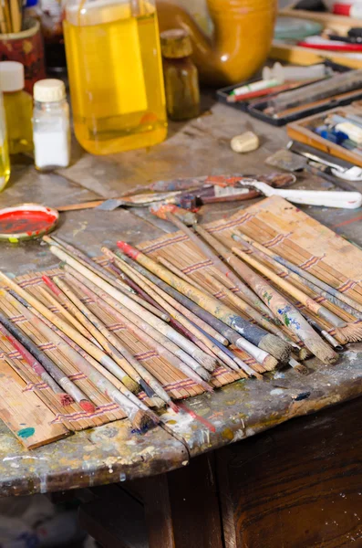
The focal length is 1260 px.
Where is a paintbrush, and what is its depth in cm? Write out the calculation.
Location: (213, 307)
Opposite edges: (117, 243), (288, 356)
Size in the image = sqrt((288 - 117)**2 + (356 - 243)**2) = 205 px
Physical size ~ 22.5 cm
Distance from the camera = focal length * physical size / size in the image = 1260 * 22.5 / 205 = 138.3 cm
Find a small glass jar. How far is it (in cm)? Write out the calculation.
Location: (51, 125)
Opposite edges: (49, 79), (51, 170)
Size in the image = sqrt((51 - 49)**2 + (170 - 79)**2) = 91 px
Physical size ~ 13.0 cm
Distance from the camera = focal length * physical size / size in the image = 1260 * 13.0 / 91 = 180.0 cm
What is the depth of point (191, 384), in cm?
130.8
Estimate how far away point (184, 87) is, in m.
1.99
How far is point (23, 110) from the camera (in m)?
1.87
